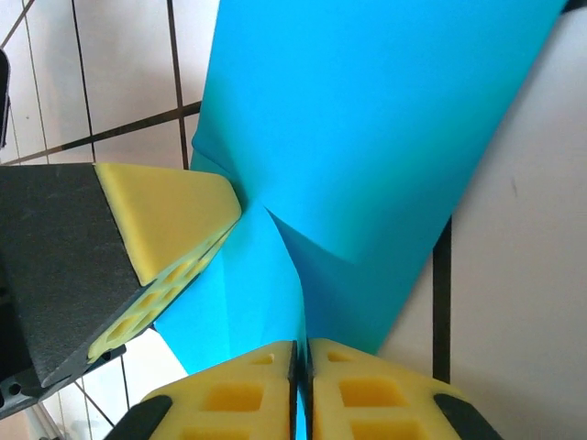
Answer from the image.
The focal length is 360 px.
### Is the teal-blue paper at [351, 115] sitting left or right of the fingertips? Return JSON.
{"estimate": "right"}

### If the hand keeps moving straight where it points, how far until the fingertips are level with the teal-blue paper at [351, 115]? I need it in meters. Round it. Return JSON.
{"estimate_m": 0.02}

